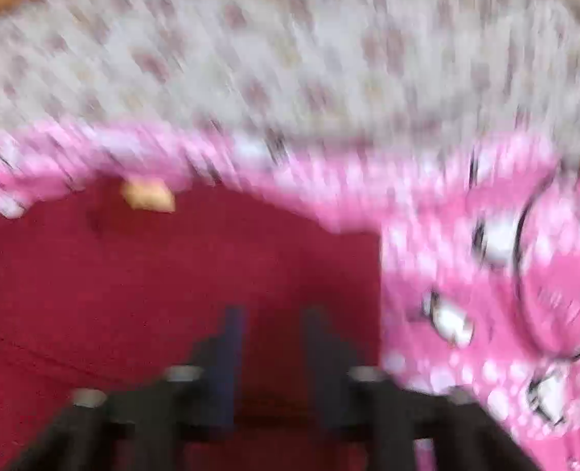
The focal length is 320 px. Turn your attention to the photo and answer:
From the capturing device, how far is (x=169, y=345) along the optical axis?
6.84 inches

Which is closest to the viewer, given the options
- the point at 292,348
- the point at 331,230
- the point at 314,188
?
the point at 292,348

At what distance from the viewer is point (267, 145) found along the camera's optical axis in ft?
0.958

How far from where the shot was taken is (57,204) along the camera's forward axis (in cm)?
26.2

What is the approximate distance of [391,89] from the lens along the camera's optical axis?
0.952ft

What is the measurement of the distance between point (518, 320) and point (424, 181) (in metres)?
0.162

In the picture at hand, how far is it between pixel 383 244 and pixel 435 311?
3.02 inches

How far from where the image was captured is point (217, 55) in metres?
0.290

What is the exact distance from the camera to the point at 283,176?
296mm

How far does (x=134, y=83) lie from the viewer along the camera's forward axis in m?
0.288

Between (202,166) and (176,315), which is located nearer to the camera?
(176,315)

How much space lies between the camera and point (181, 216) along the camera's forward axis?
26.1 cm

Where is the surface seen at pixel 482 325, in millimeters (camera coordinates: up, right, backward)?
(-67, 145, -196)

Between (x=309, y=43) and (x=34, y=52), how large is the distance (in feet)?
1.253

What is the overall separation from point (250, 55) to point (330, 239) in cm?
20.9

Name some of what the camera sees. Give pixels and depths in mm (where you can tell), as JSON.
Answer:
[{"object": "sweater", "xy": [128, 282], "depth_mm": 206}, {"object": "thin black ring", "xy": [570, 267]}]

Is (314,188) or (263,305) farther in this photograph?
(314,188)

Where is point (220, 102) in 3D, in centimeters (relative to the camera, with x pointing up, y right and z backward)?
(13.3, -6.8, -29.0)
